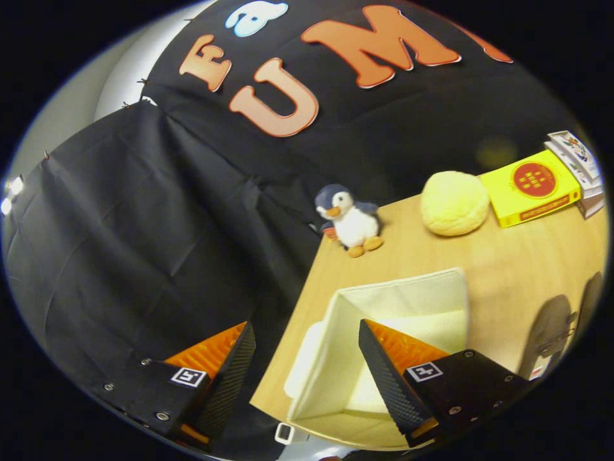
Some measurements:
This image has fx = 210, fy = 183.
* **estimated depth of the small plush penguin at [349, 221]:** 54.0 cm
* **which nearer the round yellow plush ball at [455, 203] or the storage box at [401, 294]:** the storage box
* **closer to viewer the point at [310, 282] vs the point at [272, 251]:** the point at [310, 282]
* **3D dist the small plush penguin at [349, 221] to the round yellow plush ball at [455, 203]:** 27.4 cm
